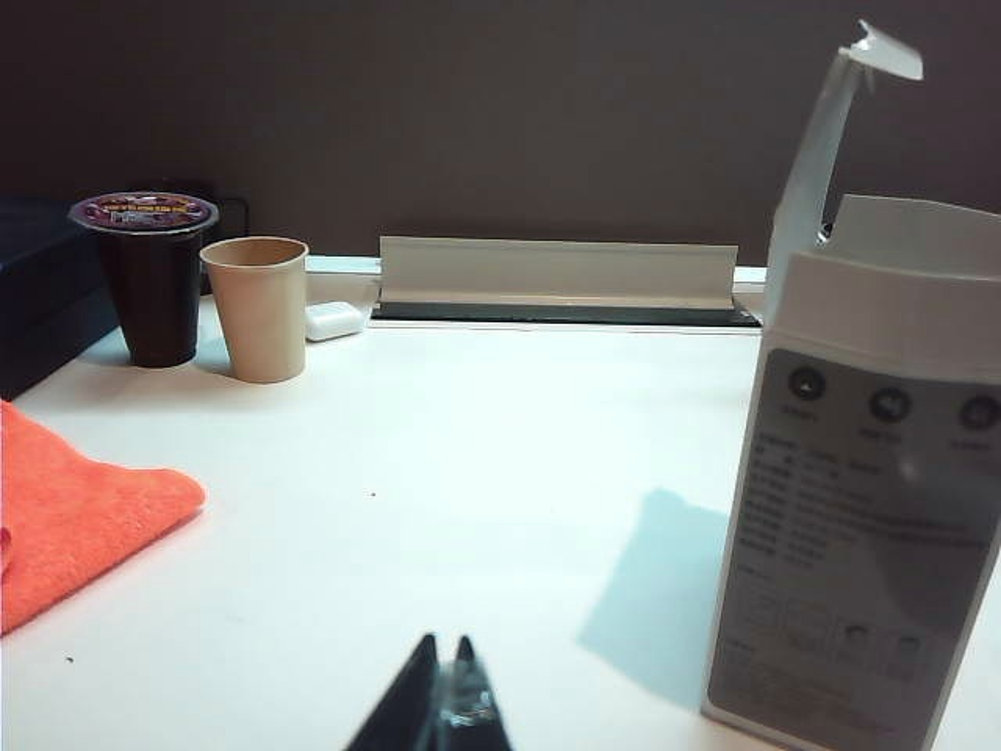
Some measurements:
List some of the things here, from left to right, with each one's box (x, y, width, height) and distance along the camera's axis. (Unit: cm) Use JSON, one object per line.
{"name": "orange cloth", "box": [0, 402, 205, 232], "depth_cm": 35.9}
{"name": "black box", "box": [0, 197, 117, 204], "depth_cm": 52.9}
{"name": "black sealed cup", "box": [69, 191, 150, 177], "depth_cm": 48.6}
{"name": "brown paper cup", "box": [200, 236, 108, 147], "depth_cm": 49.0}
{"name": "small white plastic case", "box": [305, 302, 59, 39], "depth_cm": 60.6}

